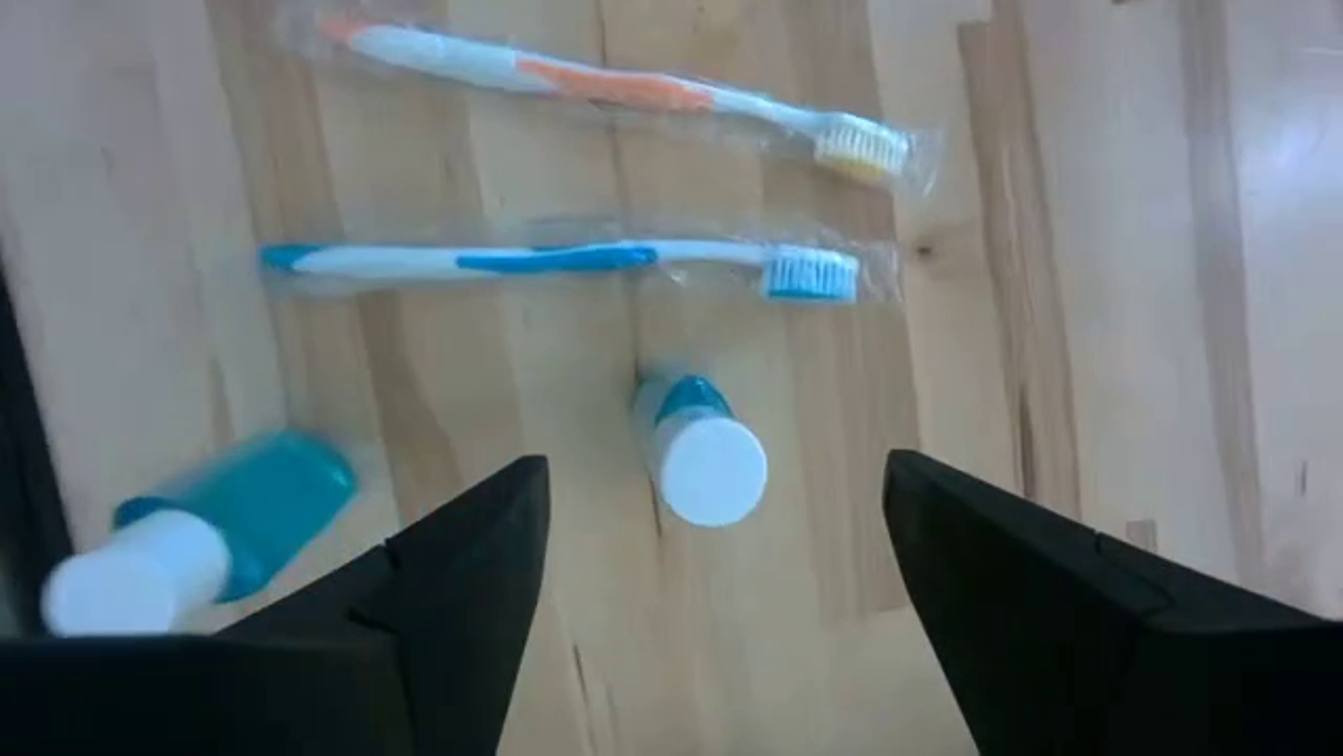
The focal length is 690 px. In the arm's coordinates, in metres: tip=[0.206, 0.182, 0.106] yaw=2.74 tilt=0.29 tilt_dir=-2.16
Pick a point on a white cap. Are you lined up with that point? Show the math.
White cap: at (710, 463)
Going straight down, the gripper lands at: (711, 451)
Error right in the picture ~ 0.000 m
Error up in the picture ~ -0.002 m
Picture right, in the arm's axes = (cos(yaw), sin(yaw)) = (cos(2.74), sin(2.74)) = (-0.920, 0.391)
Picture up, in the arm's axes = (-sin(yaw), cos(yaw)) = (-0.391, -0.920)
Move = error right * picture right + error up * picture up = 0.000 * (-0.920, 0.391) + (-0.002) * (-0.391, -0.920) = (0.001, 0.002) m
Goal = tip + move = (0.206, 0.182) + (0.001, 0.002) = (0.207, 0.184) m
Length of the move = sqrt(0.001**2 + 0.002**2) = 0.002 m
Lined up (within 0.02 m)? 0.002 < 0.02, so yes
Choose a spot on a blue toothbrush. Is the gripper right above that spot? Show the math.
Blue toothbrush: at (808, 274)
Going straight down, the gripper lands at: (711, 451)
Error right in the picture ~ 0.040 m
Error up in the picture ~ 0.041 m
Picture right, in the arm's axes = (cos(yaw), sin(yaw)) = (cos(2.74), sin(2.74)) = (-0.920, 0.391)
Picture up, in the arm's axes = (-sin(yaw), cos(yaw)) = (-0.391, -0.920)
Move = error right * picture right + error up * picture up = 0.040 * (-0.920, 0.391) + 0.041 * (-0.391, -0.920) = (-0.053, -0.022) m
Goal = tip + move = (0.206, 0.182) + (-0.053, -0.022) = (0.153, 0.160) m
Length of the move = sqrt((-0.053)**2 + (-0.022)**2) = 0.057 m
Lined up (within 0.02 m)? 0.057 >= 0.02, so no
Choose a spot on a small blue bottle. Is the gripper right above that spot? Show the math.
Small blue bottle: at (217, 528)
Going straight down, the gripper lands at: (711, 451)
Error right in the picture ~ -0.106 m
Error up in the picture ~ -0.019 m
Picture right, in the arm's axes = (cos(yaw), sin(yaw)) = (cos(2.74), sin(2.74)) = (-0.920, 0.391)
Picture up, in the arm's axes = (-sin(yaw), cos(yaw)) = (-0.391, -0.920)
Move = error right * picture right + error up * picture up = -0.106 * (-0.920, 0.391) + (-0.019) * (-0.391, -0.920) = (0.105, -0.024) m
Goal = tip + move = (0.206, 0.182) + (0.105, -0.024) = (0.311, 0.158) m
Length of the move = sqrt(0.105**2 + (-0.024)**2) = 0.108 m
Lined up (within 0.02 m)? 0.108 >= 0.02, so no
